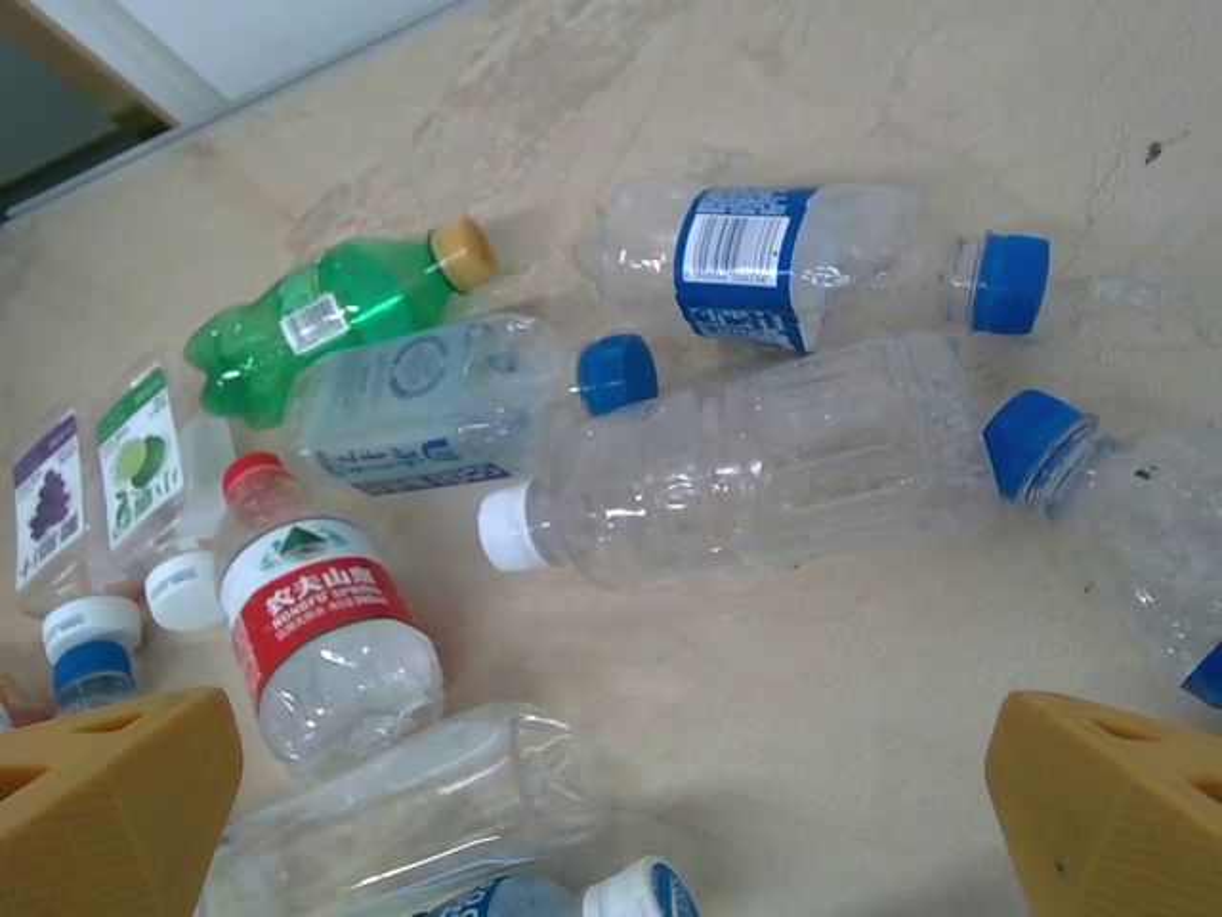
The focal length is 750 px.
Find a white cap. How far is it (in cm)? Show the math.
Location: (180, 587)
Opposite edges: (175, 556), (189, 629)
Span in pixels = √((189 - 175)² + (629 - 556)²) = 74 px
Physical span ≈ 3.6 cm
Depth = focal length · physical span / span in pixels = 750 · 3.6 / 74 = 36.5 cm
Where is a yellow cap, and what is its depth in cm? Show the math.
Location: (464, 253)
Opposite edges: (447, 222), (481, 284)
Span in pixels = √((481 - 447)² + (284 - 222)²) = 71 px
Physical span ≈ 3.1 cm
Depth = focal length · physical span / span in pixels = 750 · 3.1 / 71 = 32.7 cm
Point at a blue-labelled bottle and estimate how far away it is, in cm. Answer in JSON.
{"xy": [1131, 507], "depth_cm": 17.6}
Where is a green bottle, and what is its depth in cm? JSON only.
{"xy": [371, 291], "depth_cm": 33.5}
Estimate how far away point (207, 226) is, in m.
0.531
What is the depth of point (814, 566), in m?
0.254
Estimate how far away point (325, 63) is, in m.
0.555
